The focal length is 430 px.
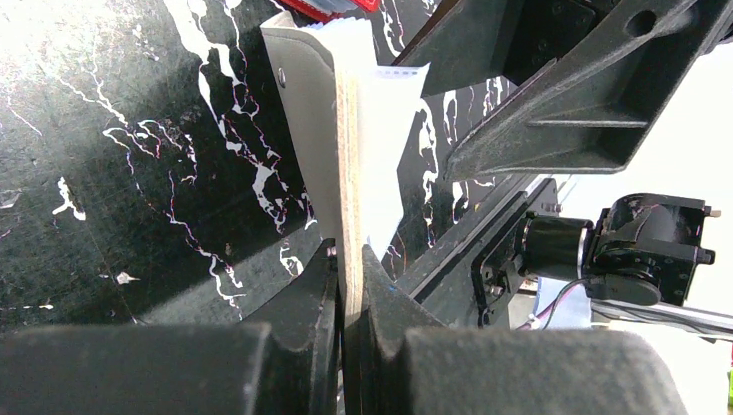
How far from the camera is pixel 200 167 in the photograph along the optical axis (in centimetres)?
18.1

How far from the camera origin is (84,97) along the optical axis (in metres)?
0.146

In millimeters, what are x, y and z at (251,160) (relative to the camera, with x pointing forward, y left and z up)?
(200, 54, 22)

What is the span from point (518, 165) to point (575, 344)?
156 mm

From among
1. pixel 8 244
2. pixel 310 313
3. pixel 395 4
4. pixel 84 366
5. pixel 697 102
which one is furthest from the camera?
pixel 697 102

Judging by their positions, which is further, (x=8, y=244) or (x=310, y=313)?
(x=8, y=244)

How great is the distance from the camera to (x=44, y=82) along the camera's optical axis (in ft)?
0.449

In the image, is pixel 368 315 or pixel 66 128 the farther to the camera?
pixel 66 128

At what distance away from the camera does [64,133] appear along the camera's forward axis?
0.467 ft

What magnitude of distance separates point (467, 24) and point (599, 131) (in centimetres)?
7.4

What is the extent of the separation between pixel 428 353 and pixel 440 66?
19.0cm

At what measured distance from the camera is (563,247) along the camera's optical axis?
0.402 meters

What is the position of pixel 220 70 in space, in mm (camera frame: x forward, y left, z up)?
(184, 63, 59)

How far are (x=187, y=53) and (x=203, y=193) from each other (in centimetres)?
5.8

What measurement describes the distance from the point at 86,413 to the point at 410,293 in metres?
0.291

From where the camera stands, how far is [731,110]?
0.520 m

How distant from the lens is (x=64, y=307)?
14.6cm

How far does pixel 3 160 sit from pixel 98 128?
3.0 centimetres

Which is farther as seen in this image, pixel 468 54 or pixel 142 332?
pixel 468 54

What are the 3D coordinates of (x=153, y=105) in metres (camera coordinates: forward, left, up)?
(0.164, 0.083, 0.040)

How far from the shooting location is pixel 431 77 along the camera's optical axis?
206 mm

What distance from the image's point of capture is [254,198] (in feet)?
0.666

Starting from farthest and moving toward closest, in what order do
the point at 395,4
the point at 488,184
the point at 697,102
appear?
the point at 697,102 → the point at 488,184 → the point at 395,4
